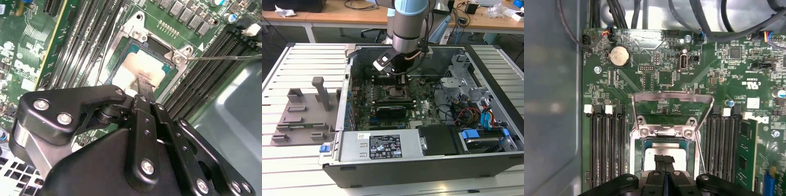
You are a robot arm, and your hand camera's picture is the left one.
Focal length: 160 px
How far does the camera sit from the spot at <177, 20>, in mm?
145 millimeters

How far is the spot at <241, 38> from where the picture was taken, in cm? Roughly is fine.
14 centimeters

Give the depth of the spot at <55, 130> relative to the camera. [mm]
63 millimeters

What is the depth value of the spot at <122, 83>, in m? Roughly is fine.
0.17 meters

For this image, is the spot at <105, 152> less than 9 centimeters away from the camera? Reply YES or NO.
YES

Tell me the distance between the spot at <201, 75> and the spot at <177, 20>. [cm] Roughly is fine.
6 centimeters

